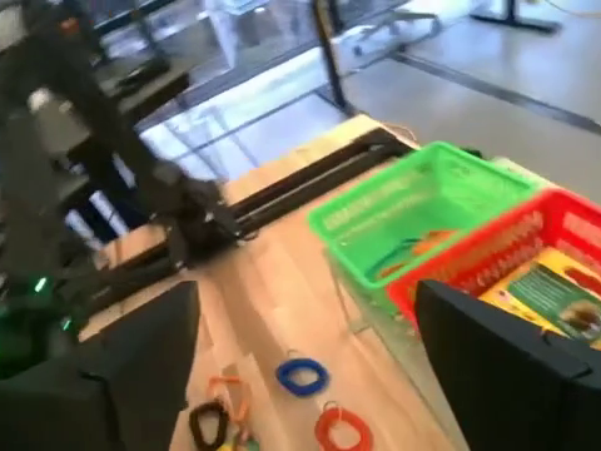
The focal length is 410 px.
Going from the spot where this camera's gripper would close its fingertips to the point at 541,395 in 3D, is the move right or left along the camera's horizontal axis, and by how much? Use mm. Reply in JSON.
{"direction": "right", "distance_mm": 34}

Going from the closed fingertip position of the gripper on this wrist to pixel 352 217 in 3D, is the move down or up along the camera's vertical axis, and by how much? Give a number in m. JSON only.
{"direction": "up", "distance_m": 0.026}

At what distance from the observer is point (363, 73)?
2.904 meters

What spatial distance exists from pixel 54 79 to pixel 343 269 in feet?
1.203

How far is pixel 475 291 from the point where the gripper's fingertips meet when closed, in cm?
24.4

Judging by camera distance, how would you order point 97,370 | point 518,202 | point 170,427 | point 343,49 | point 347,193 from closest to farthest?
point 97,370 → point 170,427 → point 518,202 → point 347,193 → point 343,49

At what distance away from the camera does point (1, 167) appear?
35.0 centimetres

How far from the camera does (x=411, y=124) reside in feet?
7.332

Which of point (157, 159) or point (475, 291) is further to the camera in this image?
point (157, 159)

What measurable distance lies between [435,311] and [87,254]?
386 mm

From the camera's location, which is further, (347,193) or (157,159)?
(157,159)

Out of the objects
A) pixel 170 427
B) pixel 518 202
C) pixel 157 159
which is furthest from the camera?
pixel 157 159

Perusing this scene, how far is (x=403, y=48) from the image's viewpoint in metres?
2.984

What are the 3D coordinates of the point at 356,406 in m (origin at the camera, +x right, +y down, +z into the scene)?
(0.057, 0.187, 0.422)

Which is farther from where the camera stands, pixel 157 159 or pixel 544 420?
pixel 157 159

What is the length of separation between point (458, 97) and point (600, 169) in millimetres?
896

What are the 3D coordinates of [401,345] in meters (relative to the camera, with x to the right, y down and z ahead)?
(0.076, 0.090, 0.310)

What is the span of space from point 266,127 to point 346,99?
552mm

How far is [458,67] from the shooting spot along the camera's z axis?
8.391 feet

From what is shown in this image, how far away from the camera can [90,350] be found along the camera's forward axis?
0.065m

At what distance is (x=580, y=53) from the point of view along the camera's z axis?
227.2 centimetres

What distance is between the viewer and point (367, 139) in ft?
2.420

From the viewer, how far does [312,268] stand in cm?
58.0

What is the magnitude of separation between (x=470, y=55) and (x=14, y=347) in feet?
9.534

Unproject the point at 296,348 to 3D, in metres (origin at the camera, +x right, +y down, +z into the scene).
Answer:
(-0.006, 0.150, 0.493)

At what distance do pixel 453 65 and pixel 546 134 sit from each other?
94.3 cm

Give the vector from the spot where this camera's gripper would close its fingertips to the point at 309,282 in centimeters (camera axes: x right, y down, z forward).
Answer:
(0.8, 6.1, 45.5)
